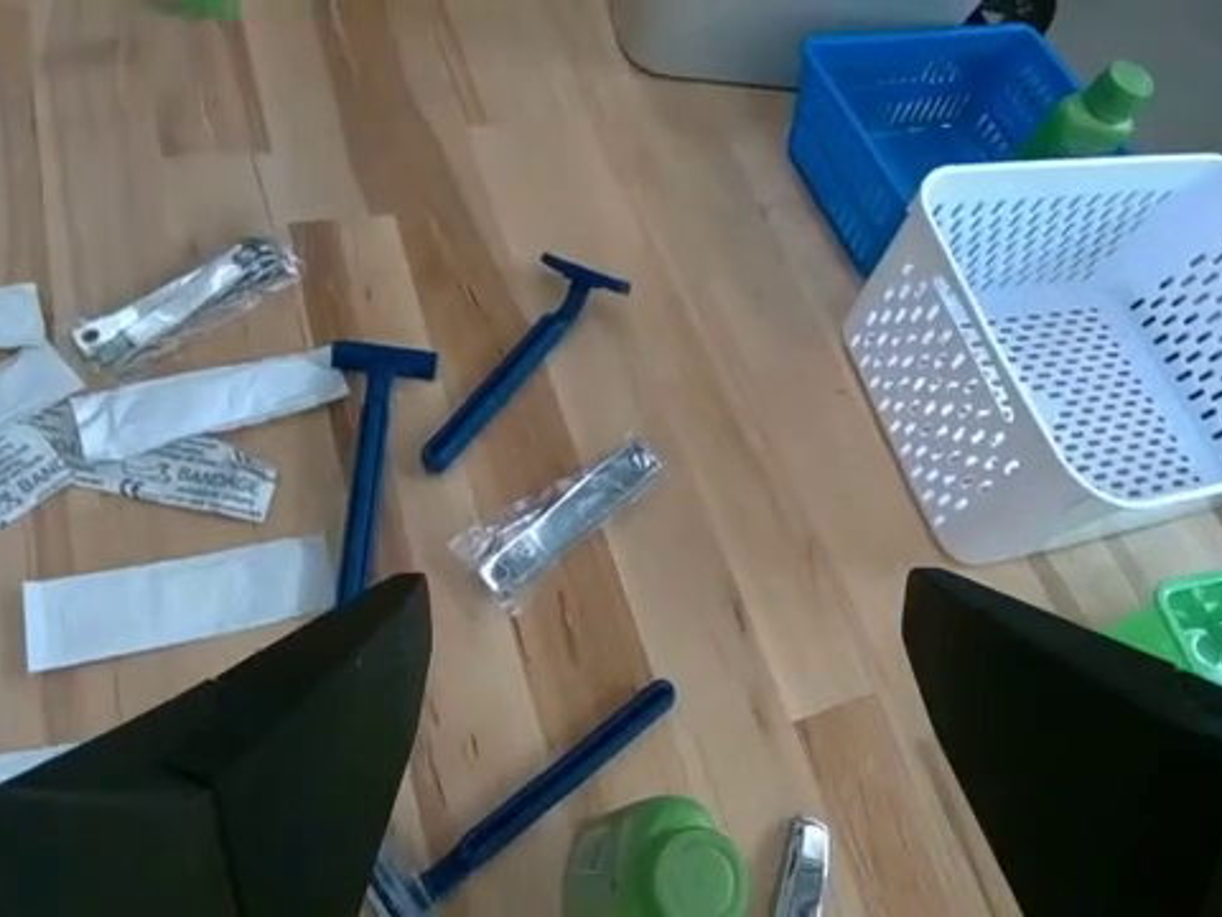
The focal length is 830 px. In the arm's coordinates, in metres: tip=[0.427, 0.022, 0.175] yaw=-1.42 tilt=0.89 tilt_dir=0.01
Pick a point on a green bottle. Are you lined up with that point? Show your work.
Green bottle: at (653, 867)
Spot straight below the gripper: (545, 792)
Gap right in the image ≈ 0.015 m
Gap up in the image ≈ -0.027 m
Image right, in the arm's axes = (cos(yaw), sin(yaw)) = (cos(-1.42), sin(-1.42)) = (0.150, -0.989)
Image up, in the arm's axes = (-sin(yaw), cos(yaw)) = (0.989, 0.150)
Move = gap right × image right + gap up × image up = 0.015 × (0.150, -0.989) + (-0.027) × (0.989, 0.150) = (-0.024, -0.019) m
New position = tip + move = (0.427, 0.022) + (-0.024, -0.019) = (0.403, 0.003) m
Distance to move = √((-0.024)² + (-0.019)²) = 0.031 m
Lined up (within 0.02 m)? 0.031 ≥ 0.02, so no
